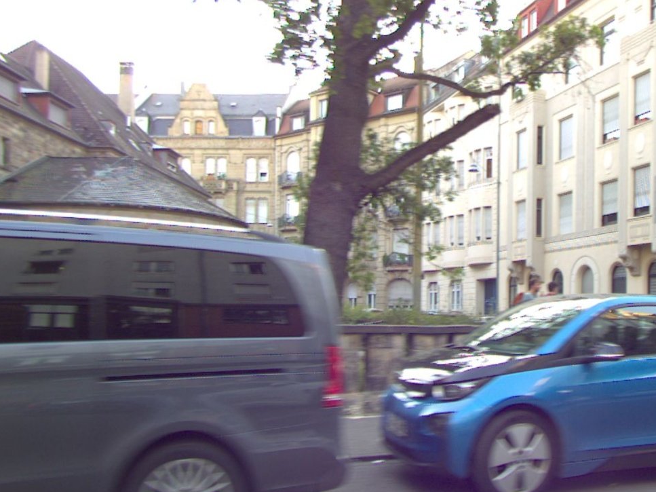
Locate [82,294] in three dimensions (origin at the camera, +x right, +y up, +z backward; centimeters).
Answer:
(-133, -26, -387)

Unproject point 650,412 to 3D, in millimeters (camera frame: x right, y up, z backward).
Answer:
(2619, -1292, -5077)

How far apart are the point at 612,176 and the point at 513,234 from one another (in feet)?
23.4

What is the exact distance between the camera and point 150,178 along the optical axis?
29344mm

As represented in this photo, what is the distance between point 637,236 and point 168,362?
2570 centimetres

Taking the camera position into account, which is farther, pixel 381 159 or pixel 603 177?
pixel 603 177

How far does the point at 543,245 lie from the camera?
110ft

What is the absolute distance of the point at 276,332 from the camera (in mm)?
4069

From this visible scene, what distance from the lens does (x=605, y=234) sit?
28.9 meters

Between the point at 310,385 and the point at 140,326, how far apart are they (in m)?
1.04

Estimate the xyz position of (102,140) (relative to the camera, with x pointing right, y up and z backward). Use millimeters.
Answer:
(-11049, 4957, -35641)

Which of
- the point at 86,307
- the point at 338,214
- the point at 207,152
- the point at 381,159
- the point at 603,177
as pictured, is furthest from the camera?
the point at 207,152

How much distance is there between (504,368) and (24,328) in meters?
3.16

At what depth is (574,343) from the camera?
17.0 feet

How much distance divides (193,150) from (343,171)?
51.5 meters

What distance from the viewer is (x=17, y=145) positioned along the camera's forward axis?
3087 centimetres

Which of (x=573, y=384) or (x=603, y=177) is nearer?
(x=573, y=384)

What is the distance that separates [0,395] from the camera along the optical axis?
3.62 m

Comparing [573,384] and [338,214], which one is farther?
[338,214]

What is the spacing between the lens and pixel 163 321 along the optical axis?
386 centimetres

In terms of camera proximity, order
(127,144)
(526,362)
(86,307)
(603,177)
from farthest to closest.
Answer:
(127,144) → (603,177) → (526,362) → (86,307)

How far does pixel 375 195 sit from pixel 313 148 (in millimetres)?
1868

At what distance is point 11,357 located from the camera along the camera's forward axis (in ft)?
12.1
